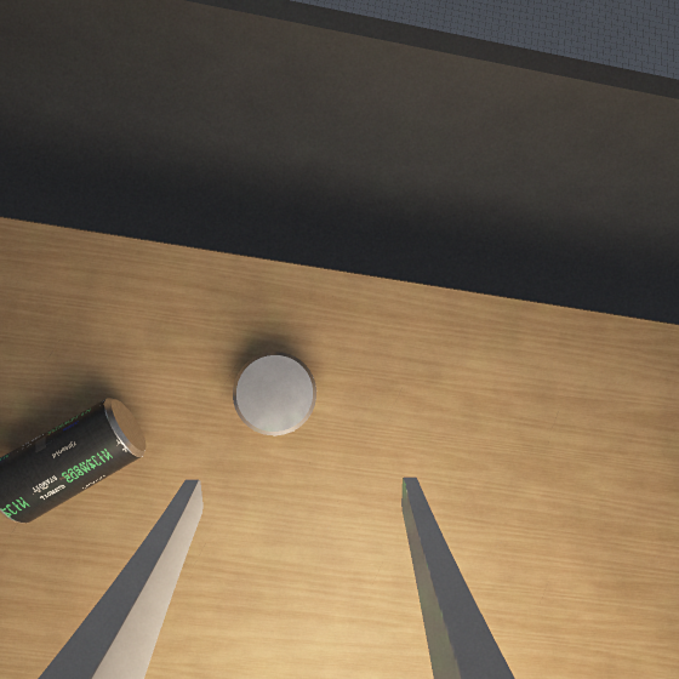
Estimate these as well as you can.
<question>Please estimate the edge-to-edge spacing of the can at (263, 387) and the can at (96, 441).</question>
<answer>Around 9.5 centimeters</answer>
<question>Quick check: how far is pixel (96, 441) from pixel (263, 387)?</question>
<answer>Around 15.8 centimeters</answer>
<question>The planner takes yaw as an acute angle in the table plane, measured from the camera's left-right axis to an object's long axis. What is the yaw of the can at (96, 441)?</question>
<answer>Around 31 deg</answer>
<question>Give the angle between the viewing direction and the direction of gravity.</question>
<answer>Around 10 deg</answer>
